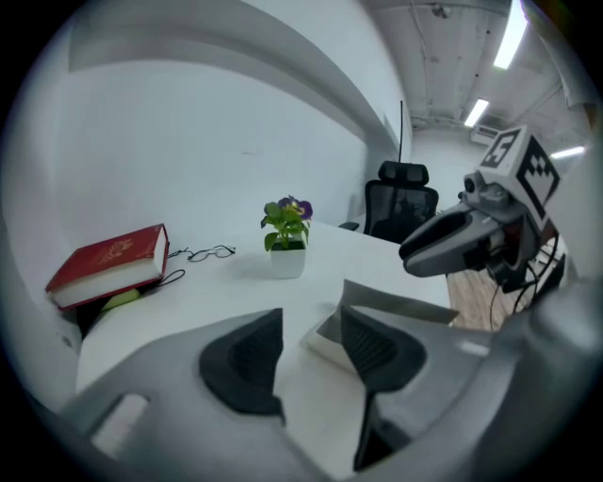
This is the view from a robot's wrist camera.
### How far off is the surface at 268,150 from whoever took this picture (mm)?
Around 451 millimeters.

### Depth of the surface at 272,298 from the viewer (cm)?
It's roughly 22.6 centimeters from the lens.

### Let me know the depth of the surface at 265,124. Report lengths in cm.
Looks like 40.5 centimeters.

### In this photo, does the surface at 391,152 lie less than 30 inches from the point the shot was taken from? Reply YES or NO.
NO.

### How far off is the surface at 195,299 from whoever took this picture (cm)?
20.3 centimeters from the camera.

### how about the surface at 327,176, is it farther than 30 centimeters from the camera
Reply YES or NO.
YES.

